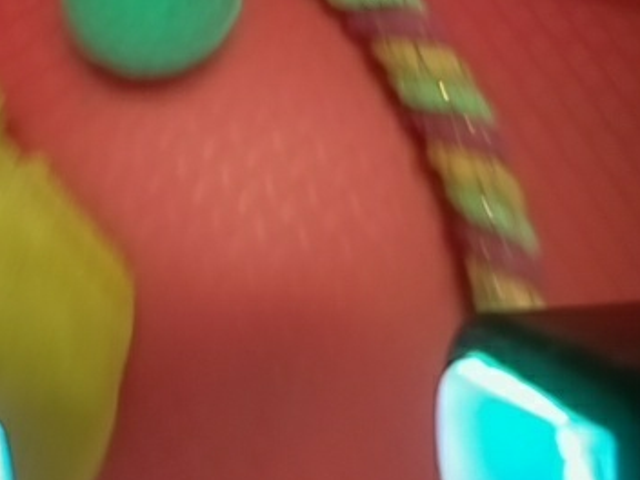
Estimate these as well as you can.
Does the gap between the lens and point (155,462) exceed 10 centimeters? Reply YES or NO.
YES.
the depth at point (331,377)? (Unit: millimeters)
155 millimeters.
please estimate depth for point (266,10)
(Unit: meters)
0.15 meters.
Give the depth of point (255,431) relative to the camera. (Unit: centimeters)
15 centimeters.
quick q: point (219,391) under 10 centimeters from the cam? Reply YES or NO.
NO.
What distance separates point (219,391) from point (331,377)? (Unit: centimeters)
3 centimeters.
